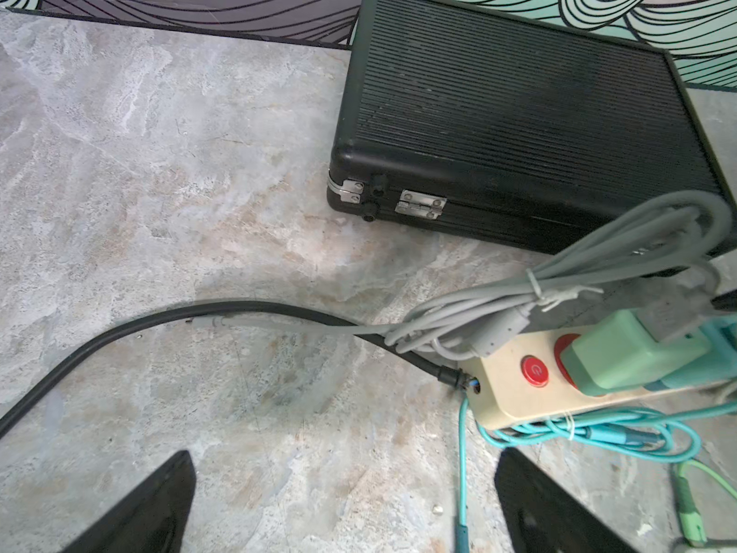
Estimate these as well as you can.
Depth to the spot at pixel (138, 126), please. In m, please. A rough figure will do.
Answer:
0.26 meters
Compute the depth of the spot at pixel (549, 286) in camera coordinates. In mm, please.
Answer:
144 millimeters
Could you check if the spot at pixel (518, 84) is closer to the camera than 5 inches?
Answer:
no
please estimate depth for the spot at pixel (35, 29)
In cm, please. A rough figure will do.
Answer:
28 centimeters
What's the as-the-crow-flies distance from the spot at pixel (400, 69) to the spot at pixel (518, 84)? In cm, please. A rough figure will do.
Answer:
10 centimeters
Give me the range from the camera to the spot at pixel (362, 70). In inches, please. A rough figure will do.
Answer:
9 inches
